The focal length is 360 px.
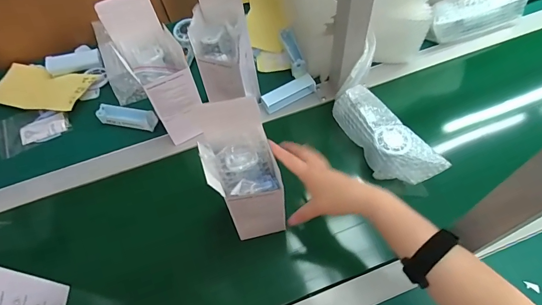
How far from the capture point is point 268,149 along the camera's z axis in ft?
1.402

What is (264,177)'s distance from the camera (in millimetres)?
452

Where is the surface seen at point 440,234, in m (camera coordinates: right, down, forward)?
(0.171, 0.082, 0.354)

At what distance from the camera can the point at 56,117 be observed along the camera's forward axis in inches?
26.22

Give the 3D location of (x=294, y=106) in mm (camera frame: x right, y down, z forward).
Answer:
(45, -86, 664)

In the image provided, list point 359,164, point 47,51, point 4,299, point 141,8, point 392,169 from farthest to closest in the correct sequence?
point 47,51 → point 359,164 → point 392,169 → point 141,8 → point 4,299

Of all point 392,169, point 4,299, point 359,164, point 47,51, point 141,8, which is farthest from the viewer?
point 47,51

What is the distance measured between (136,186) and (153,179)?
0.119 ft

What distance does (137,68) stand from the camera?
1.717 ft

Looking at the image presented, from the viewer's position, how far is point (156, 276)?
0.742 meters

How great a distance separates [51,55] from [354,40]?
23.85 inches

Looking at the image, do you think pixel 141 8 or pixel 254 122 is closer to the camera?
pixel 254 122

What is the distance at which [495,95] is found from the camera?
2.833ft

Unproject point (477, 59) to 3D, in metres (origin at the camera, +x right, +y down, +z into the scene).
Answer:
(0.517, -0.234, 0.880)

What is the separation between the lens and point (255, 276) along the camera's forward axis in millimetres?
787

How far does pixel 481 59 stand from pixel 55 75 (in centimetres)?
96.6

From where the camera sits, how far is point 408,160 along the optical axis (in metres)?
0.541

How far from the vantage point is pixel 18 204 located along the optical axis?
0.640 metres

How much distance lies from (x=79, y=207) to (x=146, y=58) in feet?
1.191

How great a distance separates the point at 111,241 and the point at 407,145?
23.02 inches

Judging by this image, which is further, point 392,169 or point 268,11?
point 268,11

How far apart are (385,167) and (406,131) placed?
68 mm

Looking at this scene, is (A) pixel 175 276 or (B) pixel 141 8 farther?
(A) pixel 175 276
